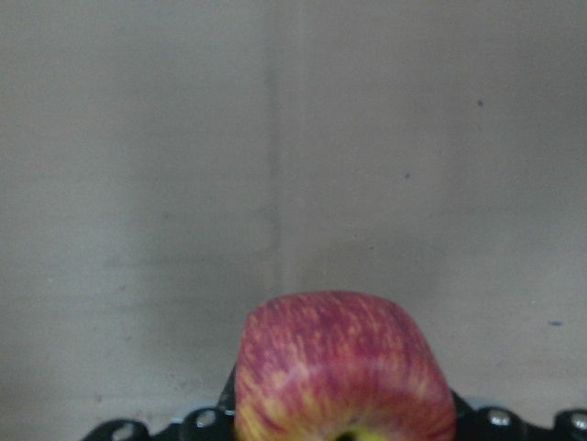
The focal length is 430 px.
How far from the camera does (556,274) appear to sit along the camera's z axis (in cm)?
20.2

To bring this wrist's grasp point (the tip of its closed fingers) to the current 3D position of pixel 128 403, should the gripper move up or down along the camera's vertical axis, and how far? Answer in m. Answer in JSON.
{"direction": "down", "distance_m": 0.027}

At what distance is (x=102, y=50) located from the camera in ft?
0.62

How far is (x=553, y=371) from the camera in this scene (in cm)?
20.5

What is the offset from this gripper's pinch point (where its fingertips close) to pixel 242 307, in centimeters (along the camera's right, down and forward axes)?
(-3.6, -1.8, 3.8)

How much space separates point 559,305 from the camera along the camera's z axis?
20.3cm

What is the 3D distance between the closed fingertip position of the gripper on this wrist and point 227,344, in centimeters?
5.8

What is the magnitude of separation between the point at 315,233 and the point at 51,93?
13.4cm

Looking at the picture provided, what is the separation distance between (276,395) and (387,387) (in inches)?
1.01

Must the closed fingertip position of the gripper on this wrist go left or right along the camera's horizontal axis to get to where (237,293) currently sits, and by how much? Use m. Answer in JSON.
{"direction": "left", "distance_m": 0.039}

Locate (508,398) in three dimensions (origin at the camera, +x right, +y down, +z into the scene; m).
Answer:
(0.103, 0.085, 0.205)

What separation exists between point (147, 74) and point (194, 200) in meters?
0.06

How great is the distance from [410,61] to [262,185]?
0.09 metres

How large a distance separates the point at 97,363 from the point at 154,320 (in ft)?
0.11

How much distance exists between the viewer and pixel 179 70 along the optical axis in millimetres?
191

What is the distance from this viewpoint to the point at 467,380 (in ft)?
0.67

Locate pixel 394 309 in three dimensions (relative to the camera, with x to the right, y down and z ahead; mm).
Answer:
(38, 33, 162)

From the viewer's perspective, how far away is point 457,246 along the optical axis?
7.88 inches

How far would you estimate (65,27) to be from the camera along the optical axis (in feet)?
0.62

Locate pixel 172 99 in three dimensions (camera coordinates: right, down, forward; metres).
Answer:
(-0.055, -0.055, 0.192)

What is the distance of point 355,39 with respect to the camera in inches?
7.61
